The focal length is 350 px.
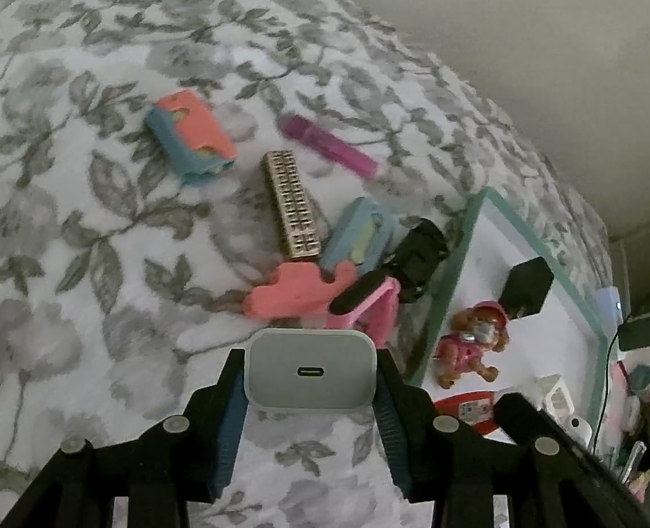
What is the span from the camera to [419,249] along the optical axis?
0.248m

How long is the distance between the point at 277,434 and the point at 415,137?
28.7 centimetres

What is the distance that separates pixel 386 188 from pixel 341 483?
22.7 cm

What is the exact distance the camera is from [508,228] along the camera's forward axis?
1.086 feet

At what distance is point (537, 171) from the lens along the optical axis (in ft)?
1.429

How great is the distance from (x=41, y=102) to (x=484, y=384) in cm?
42.4

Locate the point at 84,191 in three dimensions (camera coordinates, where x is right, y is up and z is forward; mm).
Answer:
(-152, 47, 180)

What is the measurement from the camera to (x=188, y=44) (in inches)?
9.66

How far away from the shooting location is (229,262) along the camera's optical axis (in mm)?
210

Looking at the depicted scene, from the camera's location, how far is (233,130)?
0.242 metres

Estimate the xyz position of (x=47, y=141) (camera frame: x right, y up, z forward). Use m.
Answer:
(-0.192, 0.087, 0.176)

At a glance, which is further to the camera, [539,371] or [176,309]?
[539,371]

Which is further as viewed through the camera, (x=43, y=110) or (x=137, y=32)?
(x=137, y=32)

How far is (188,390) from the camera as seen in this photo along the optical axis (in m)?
0.175

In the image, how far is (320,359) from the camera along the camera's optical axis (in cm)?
10.7

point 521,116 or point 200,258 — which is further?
point 521,116

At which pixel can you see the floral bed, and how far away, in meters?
(23, 230), 0.155 meters

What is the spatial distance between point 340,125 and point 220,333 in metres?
0.199
